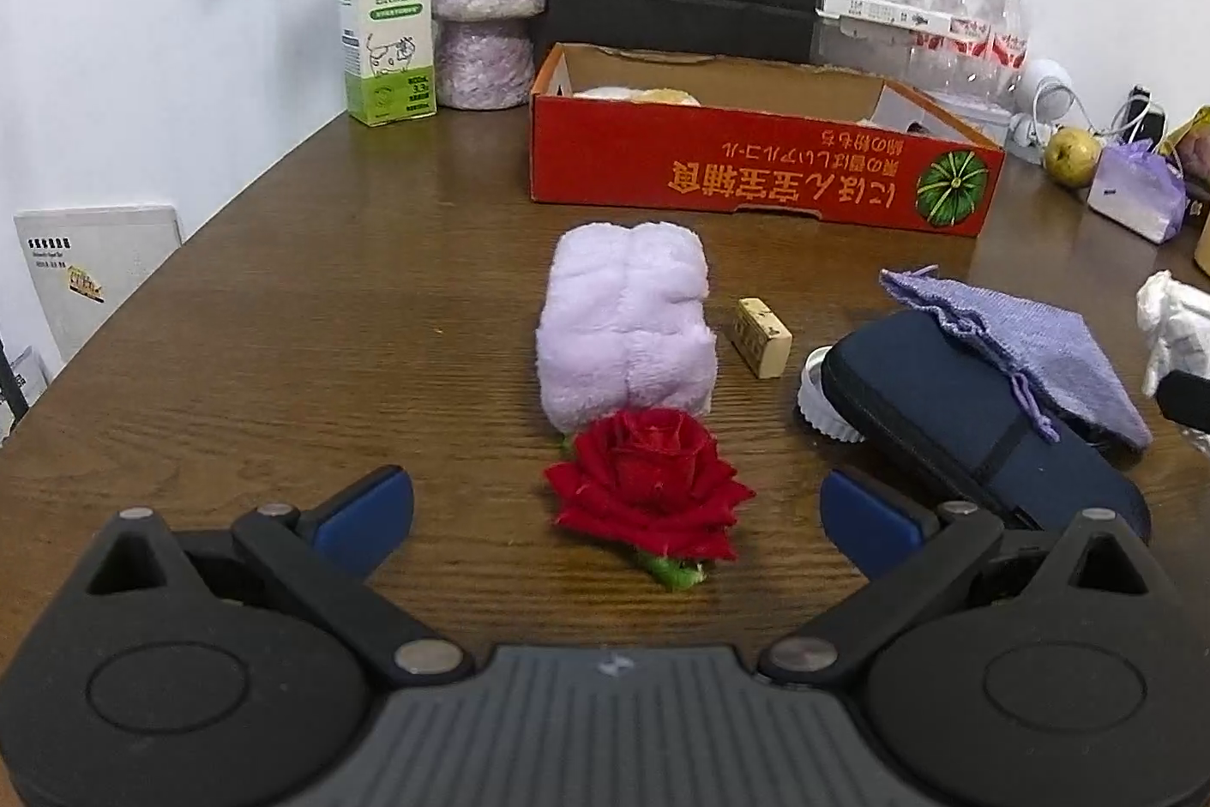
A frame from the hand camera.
would the lilac towel located at (623, 334) be more than 10 cm across
Answer in JSON. Answer: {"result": false}
How far is the navy case located at (928, 400) to the red rose located at (647, 482)? Give it in centimeters. No need to be exact. Answer in JSON. Answer: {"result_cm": 10}
